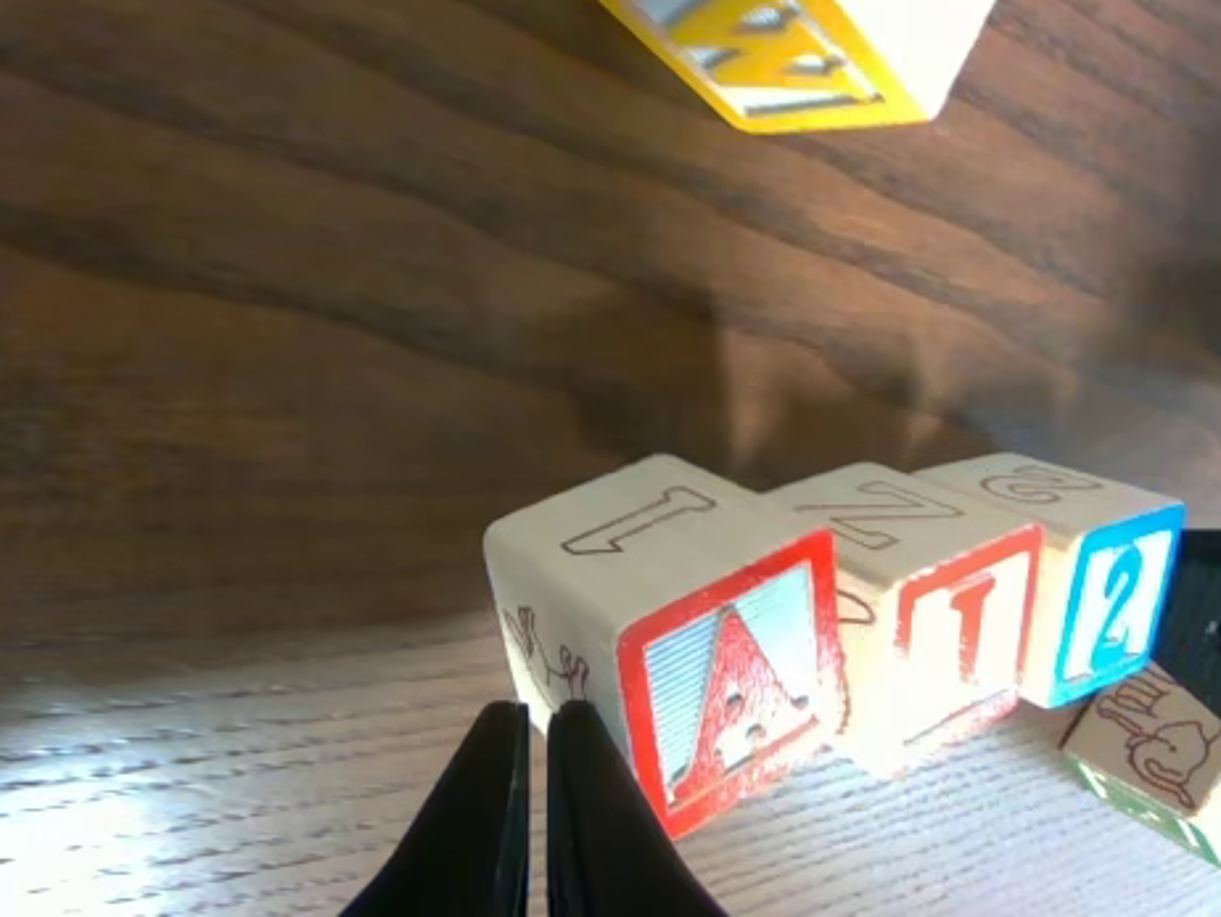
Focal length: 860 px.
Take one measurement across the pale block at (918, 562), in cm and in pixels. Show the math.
True size ≈ 3.9 cm
Edge pixels: (893, 470), (966, 735)
Apparent size = √((966 - 893)² + (735 - 470)²) = 275 px
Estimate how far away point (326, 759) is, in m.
0.10
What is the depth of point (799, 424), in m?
0.13
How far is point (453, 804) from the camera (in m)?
0.07
